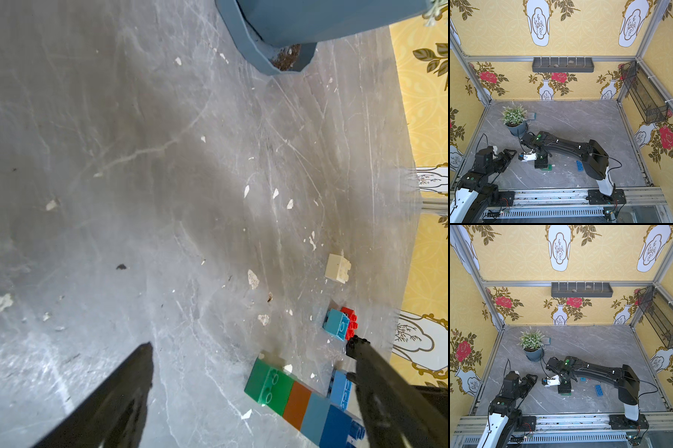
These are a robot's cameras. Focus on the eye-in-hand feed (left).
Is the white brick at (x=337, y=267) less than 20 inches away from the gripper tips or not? Yep
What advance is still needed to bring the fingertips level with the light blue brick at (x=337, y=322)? ~7.6 inches
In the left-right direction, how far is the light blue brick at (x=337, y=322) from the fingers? 4.9 inches to the right
